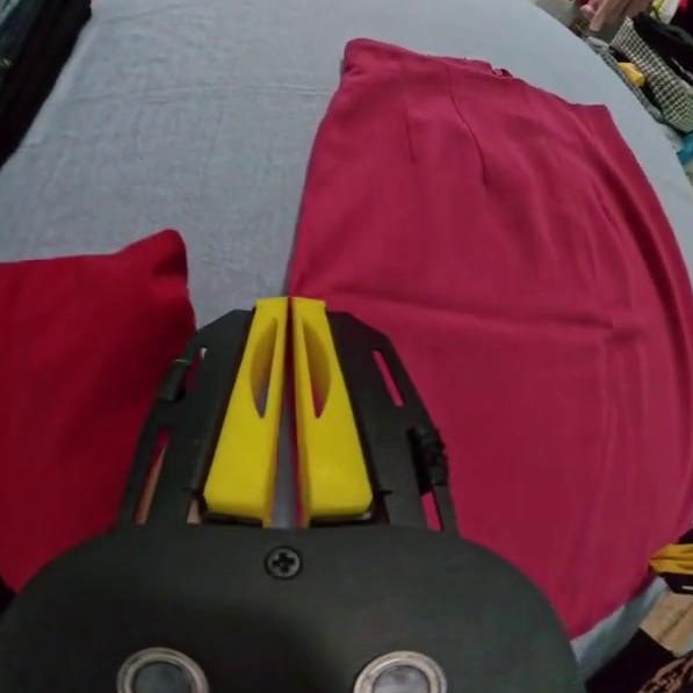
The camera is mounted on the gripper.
Can you tell me whether pixel 401,447 or pixel 136,171 is closer to the camera? Answer: Pixel 401,447
Give me the depth of pixel 337,286. Use centimetres. Answer: 19.7 cm
Checking: how far is pixel 385,134 from my camera right now in centimetres? Answer: 21.6 cm
From the camera, how far is pixel 305,174 in centimetres? Answer: 20.5 cm
What's the z-distance of pixel 296,153 from the camera in centimetres? Answer: 20.6 cm
Work out how far pixel 462,382 is from the camera's viewpoint. Use centimetres. Answer: 20.7 cm
